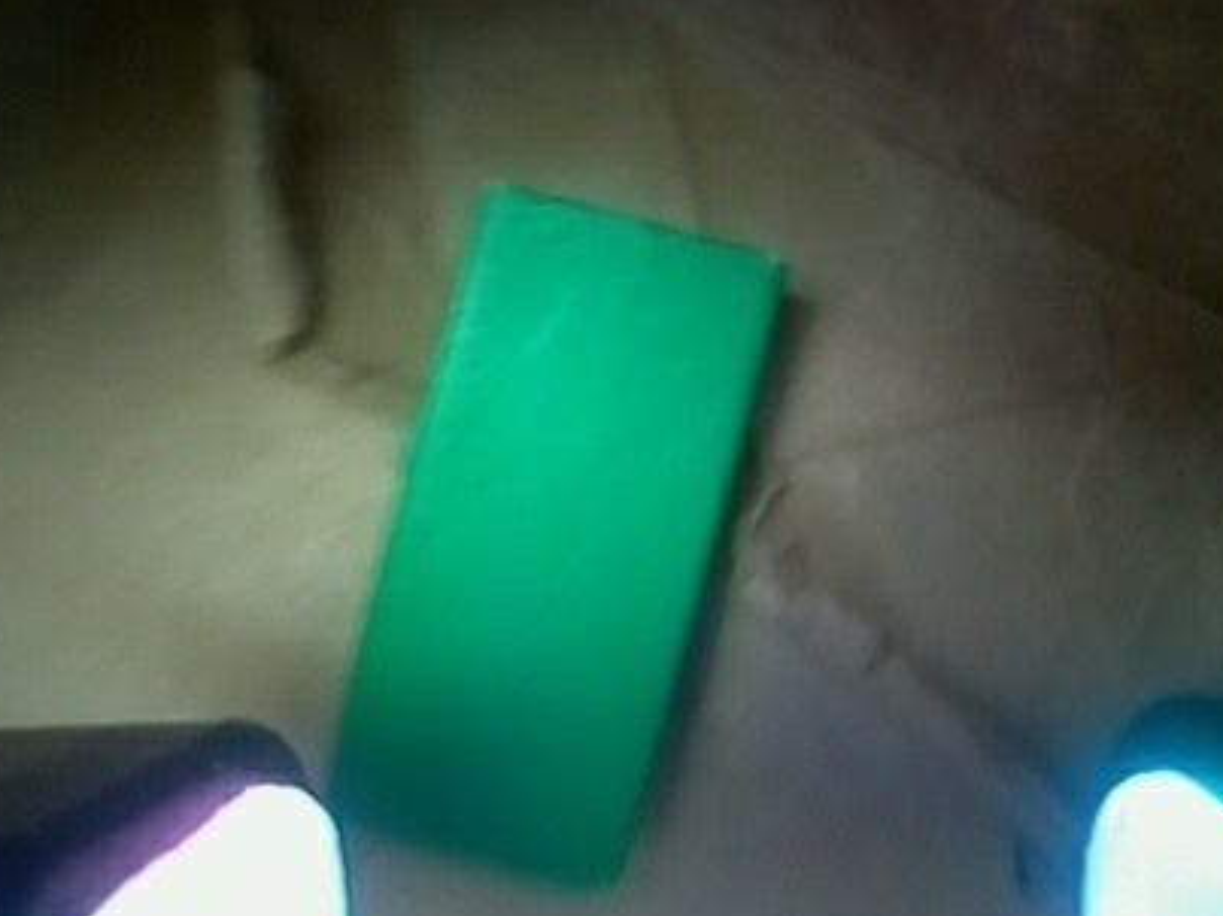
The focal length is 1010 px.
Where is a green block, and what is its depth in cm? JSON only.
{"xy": [565, 535], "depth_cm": 9.5}
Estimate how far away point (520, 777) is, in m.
0.093
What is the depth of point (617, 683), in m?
0.094
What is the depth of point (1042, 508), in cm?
10.6
